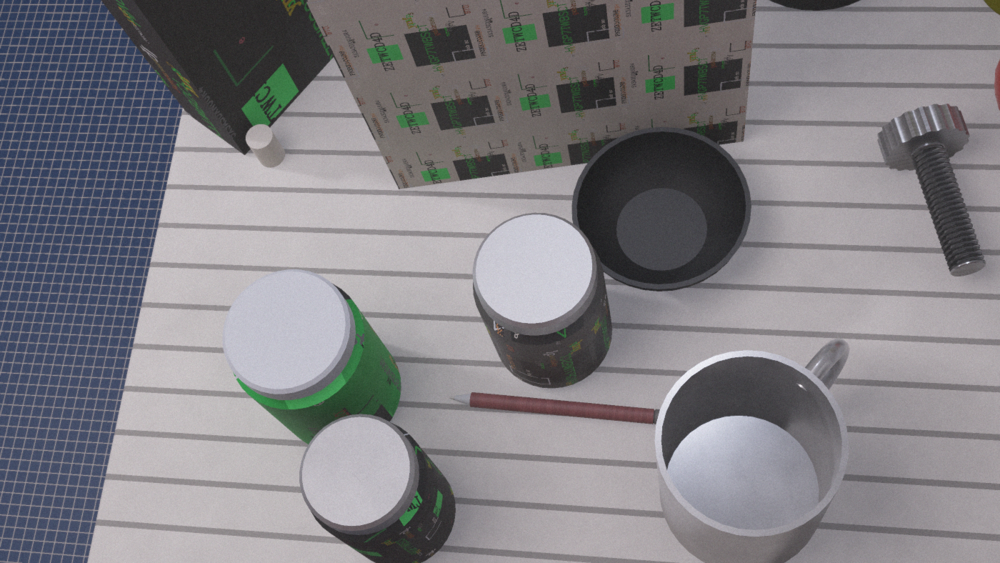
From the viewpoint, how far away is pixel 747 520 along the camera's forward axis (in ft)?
2.184

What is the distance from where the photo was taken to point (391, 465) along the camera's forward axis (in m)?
0.596

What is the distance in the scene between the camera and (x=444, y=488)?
2.167 feet

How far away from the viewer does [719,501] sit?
671 mm

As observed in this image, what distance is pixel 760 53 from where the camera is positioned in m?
0.772

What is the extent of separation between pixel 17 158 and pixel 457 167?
4.286ft

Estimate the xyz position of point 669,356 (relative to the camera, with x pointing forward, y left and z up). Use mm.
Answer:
(709, -97, -43)

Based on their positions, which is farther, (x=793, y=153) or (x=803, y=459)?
(x=793, y=153)

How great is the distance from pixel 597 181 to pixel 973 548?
11.32 inches

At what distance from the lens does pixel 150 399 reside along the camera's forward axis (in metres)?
0.744

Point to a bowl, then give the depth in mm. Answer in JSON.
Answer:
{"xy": [662, 208], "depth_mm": 739}

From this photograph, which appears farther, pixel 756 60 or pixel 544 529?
pixel 756 60

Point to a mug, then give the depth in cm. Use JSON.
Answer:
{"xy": [751, 454], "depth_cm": 67.8}

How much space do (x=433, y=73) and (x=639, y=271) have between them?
0.172 m

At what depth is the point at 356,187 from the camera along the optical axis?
0.777m

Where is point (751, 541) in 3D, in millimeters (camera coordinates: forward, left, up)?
(569, -116, -119)

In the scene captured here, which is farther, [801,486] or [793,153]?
[793,153]

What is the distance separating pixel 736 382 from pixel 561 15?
204 mm

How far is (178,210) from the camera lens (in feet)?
2.590
